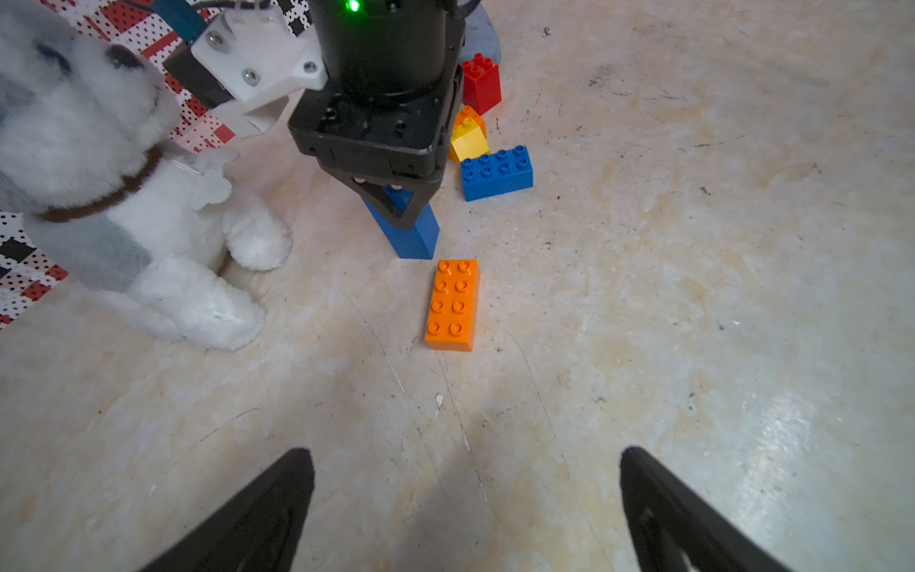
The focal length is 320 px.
Prompt: Does the blue brick at (500, 173) come in wider than 8.7 centimetres? True or false?
Response: false

Prompt: The blue brick at (500, 173) won't move. To reach it, does the orange brick at (455, 291) go up or down in the image?
Response: up

Prompt: Suppose the fingers open to 2 centimetres. Is the orange brick at (455, 291) narrow enough to slip between them? True or false?
Response: false

